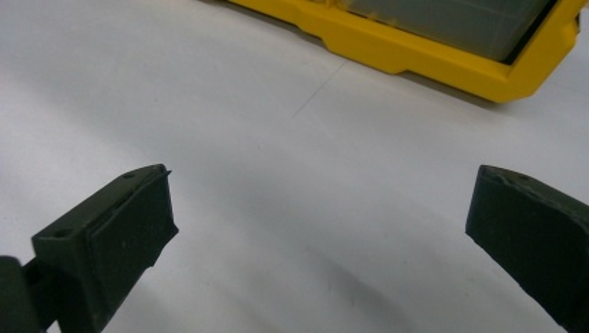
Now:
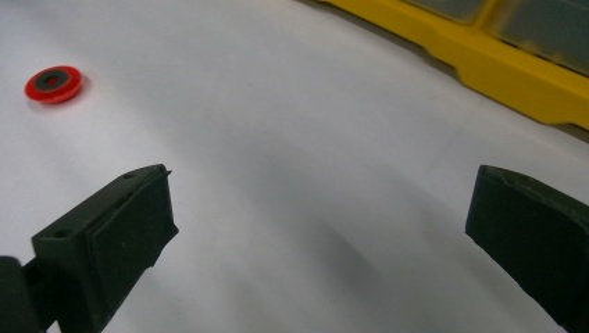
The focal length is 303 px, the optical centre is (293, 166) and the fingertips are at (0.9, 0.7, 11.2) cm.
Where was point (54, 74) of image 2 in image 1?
out of view
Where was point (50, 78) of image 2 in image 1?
out of view
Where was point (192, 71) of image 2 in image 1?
[92, 59]
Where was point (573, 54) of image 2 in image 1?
[403, 18]
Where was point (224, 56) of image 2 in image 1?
[123, 45]
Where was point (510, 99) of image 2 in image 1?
[364, 57]
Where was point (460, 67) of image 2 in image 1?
[324, 36]
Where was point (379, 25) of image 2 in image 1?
[261, 11]
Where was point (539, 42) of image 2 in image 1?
[378, 11]
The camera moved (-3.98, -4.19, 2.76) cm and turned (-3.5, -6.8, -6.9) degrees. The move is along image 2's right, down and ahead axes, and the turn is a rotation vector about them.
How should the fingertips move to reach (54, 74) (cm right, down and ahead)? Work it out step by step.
Same point in image 1: out of view, so can't triangulate
Depth ≈ 17.1 cm
Right of the camera ≈ -13.7 cm
Down from the camera ≈ -5.2 cm
From the fingertips = (right, down, depth) − fingertips = (-13.7, -5.2, 17.1) − (0.9, 0.7, 11.2) = (-14.6, -5.9, 5.9) cm
Would closing now pinch that exact spot? no
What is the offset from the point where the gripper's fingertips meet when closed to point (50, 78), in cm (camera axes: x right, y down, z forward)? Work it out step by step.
Same point in image 1: out of view, so can't triangulate
Depth ≈ 17.0 cm
Right of the camera ≈ -13.8 cm
Down from the camera ≈ -5.0 cm
From the fingertips = (right, down, depth) − fingertips = (-13.8, -5.0, 17.0) − (0.9, 0.7, 11.2) = (-14.7, -5.7, 5.8) cm
Would closing now pinch that exact spot? no
